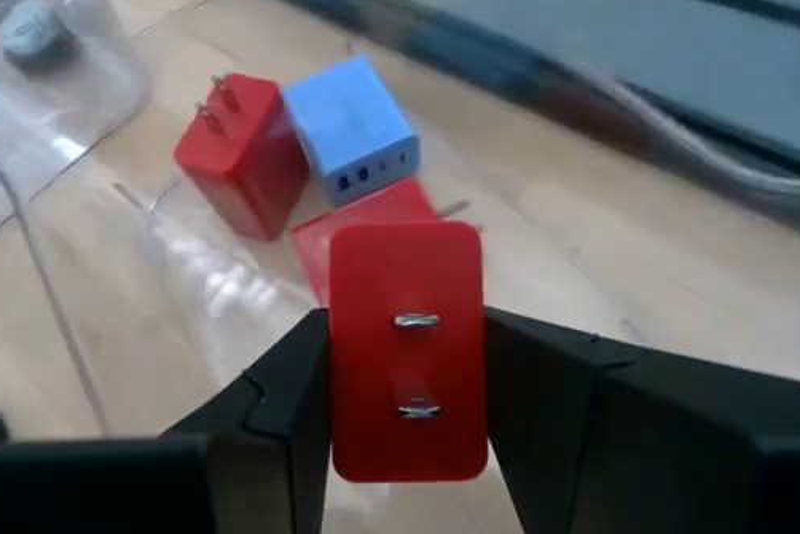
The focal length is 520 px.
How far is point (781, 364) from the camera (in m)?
0.186
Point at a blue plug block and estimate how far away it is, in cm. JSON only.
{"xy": [354, 133], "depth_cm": 22.0}
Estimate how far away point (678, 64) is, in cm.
22.9
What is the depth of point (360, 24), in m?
0.289
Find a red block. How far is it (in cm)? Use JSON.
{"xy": [241, 158], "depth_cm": 19.6}
